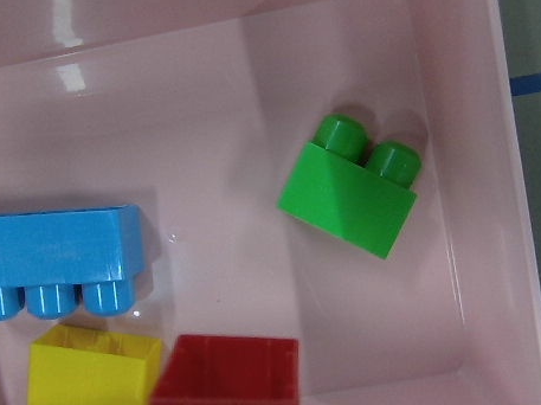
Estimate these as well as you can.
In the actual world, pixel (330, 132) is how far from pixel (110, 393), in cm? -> 18.0
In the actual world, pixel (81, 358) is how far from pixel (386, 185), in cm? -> 18.4
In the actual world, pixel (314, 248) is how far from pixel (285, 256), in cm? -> 1.7
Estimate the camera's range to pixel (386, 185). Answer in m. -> 0.273
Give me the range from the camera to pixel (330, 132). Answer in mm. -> 279
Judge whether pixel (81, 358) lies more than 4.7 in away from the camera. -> yes
